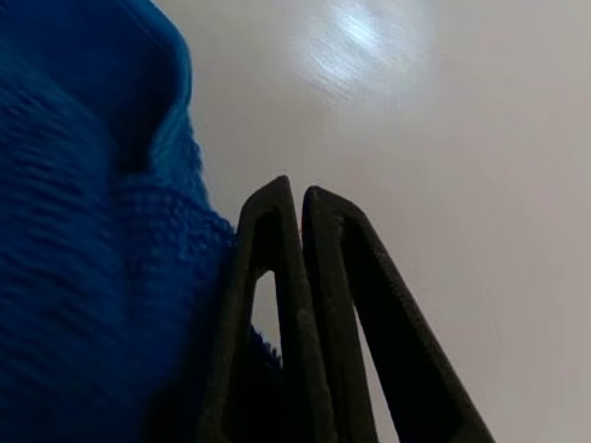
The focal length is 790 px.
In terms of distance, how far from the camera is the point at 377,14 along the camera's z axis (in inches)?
7.41

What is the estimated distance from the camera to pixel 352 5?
18.7 centimetres

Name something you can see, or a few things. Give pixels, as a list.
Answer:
- counter [562, 223]

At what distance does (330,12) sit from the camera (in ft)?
0.611

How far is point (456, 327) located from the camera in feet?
0.626

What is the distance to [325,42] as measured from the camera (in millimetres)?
186
